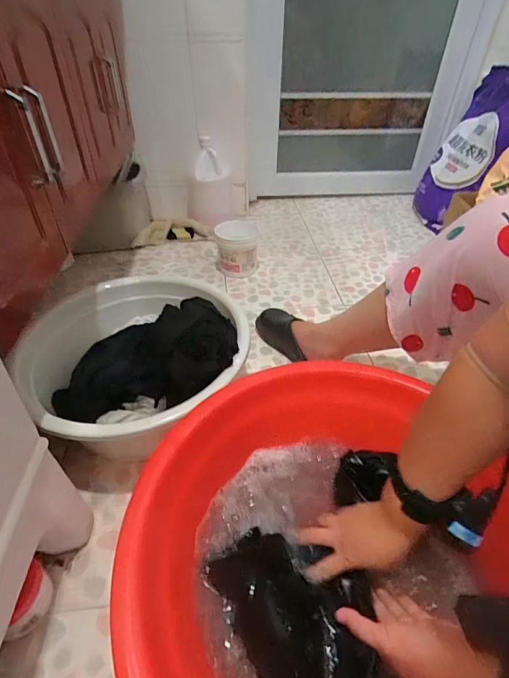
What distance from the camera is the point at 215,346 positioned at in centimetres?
58.2

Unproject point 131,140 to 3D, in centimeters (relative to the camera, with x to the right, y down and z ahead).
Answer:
(-38.5, -62.0, 114.0)

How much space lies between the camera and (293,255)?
1.131m

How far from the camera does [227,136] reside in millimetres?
1125

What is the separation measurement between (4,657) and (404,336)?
0.666 meters

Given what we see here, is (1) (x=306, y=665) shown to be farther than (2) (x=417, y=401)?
No

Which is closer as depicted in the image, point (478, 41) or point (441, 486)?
point (441, 486)

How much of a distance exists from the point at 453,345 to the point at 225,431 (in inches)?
14.47

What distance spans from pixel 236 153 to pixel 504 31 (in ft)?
2.973

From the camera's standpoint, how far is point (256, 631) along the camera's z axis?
42.1cm

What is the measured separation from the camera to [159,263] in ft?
3.639

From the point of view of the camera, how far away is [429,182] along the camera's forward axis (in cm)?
128.5

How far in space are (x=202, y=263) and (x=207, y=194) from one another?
1.155ft

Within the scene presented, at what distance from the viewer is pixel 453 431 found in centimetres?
34.3

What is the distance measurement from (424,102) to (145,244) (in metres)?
1.105

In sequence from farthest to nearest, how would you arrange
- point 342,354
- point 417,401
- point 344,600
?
point 342,354, point 417,401, point 344,600

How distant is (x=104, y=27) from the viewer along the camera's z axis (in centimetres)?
89.8

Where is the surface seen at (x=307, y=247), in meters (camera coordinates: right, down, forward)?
(0.168, -0.290, 1.162)

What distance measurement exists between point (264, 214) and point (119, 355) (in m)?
0.887

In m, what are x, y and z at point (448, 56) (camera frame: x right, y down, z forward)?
(0.640, -0.934, 1.208)

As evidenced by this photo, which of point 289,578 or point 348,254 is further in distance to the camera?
point 348,254

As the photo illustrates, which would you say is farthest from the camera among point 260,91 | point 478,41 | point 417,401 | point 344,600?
point 478,41

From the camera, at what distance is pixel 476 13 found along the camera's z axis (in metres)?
1.138
